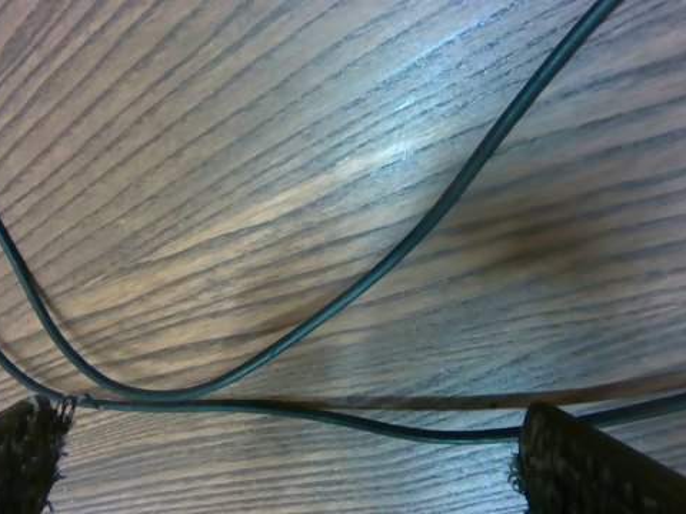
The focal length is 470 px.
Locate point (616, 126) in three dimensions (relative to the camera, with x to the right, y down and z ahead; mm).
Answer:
(70, -34, 126)

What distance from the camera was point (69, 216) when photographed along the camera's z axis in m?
0.18

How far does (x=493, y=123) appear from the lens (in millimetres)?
133

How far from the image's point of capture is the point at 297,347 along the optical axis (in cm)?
16.2

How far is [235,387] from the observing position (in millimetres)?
172

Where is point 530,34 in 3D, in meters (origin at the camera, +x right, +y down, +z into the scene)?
(0.049, -0.059, 0.126)

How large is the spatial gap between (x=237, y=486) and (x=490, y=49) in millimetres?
176

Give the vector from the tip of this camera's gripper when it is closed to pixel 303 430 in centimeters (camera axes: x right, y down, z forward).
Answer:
(-0.5, 2.9, 7.4)

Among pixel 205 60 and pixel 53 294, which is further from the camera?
pixel 53 294

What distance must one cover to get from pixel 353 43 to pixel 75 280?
5.65 inches

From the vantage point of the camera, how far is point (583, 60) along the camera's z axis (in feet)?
0.41

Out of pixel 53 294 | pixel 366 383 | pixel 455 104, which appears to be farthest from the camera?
pixel 53 294

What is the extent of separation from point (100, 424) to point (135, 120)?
13.2 centimetres

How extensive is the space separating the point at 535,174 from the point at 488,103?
0.02 meters

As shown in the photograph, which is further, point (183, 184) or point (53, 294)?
point (53, 294)

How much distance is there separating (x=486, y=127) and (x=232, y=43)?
8.4 cm

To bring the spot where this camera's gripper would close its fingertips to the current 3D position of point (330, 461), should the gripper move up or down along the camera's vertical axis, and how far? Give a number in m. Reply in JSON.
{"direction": "down", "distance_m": 0.040}

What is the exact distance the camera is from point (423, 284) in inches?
5.77

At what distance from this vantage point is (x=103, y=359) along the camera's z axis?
187 mm

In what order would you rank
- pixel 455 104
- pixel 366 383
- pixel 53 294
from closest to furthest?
pixel 455 104 < pixel 366 383 < pixel 53 294

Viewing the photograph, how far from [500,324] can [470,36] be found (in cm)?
8.3

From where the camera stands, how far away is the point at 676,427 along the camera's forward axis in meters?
0.14

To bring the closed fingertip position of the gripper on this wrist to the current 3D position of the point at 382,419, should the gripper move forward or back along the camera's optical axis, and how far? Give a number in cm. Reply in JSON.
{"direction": "forward", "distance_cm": 6.4}

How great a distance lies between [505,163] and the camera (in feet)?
0.44

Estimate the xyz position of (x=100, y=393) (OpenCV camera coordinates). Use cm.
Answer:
(-10.5, 5.9, 19.1)

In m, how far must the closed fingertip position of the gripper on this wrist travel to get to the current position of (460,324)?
0.07

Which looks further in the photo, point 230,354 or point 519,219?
point 230,354
